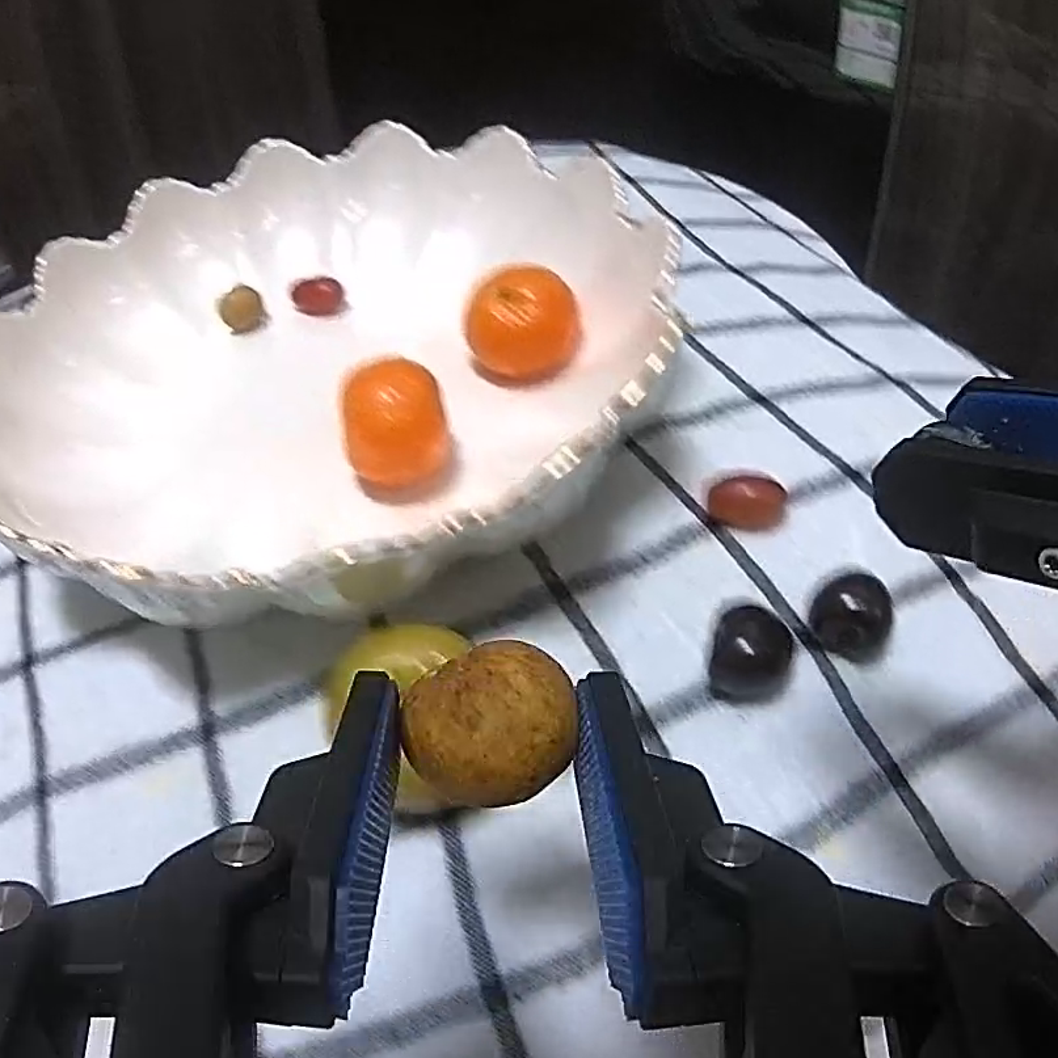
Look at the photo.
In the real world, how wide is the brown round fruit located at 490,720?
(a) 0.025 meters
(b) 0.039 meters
a
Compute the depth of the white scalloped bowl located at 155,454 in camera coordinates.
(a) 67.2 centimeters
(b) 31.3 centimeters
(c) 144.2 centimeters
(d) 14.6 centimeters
b
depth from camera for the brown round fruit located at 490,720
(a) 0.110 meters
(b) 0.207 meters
a
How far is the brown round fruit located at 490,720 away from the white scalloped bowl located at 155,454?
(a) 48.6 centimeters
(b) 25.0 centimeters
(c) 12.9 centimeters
b
